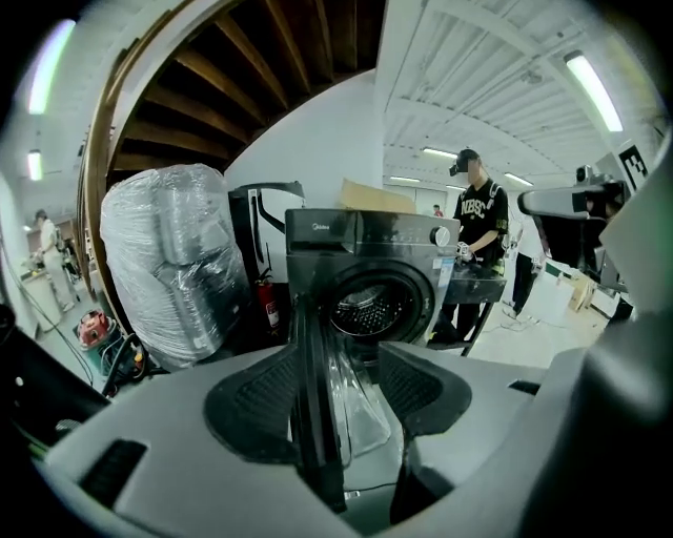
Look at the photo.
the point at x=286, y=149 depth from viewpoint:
135.0 cm
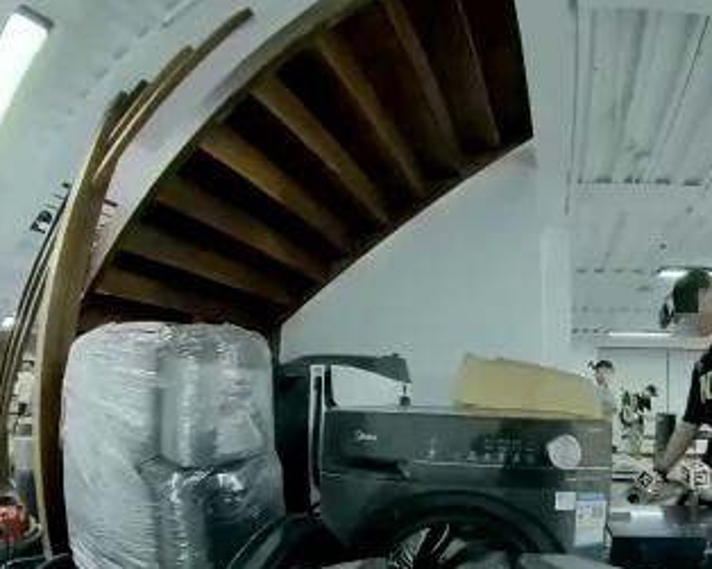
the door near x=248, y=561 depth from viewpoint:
30.5 cm
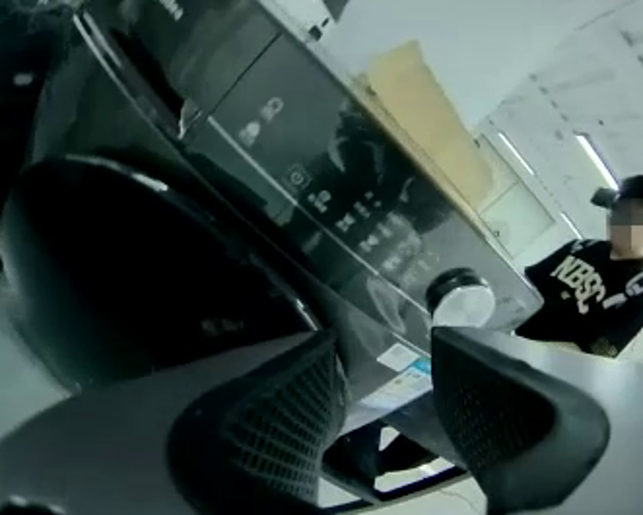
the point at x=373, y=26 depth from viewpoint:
107.1 cm
